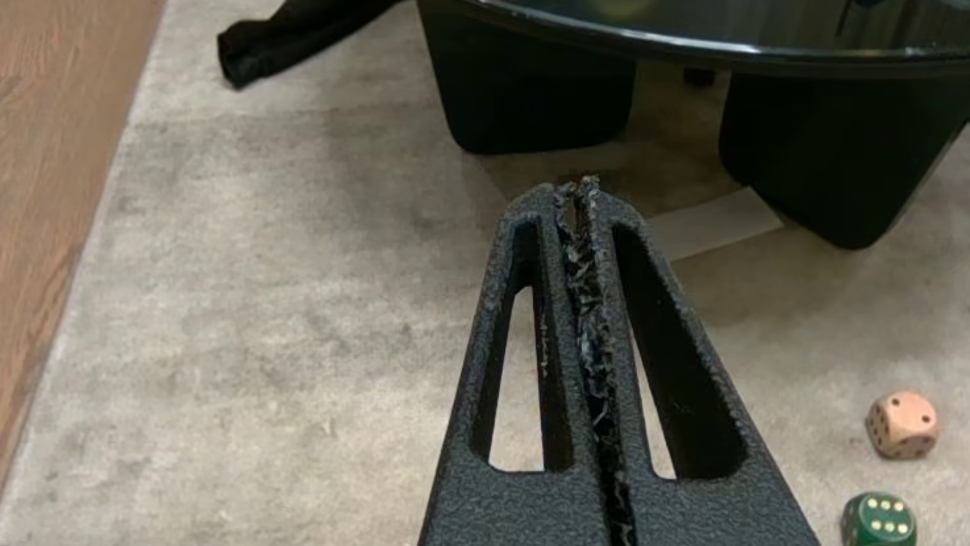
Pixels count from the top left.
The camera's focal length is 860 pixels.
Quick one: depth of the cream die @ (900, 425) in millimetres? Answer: 794 mm.
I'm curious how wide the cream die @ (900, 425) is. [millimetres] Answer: 64 mm.
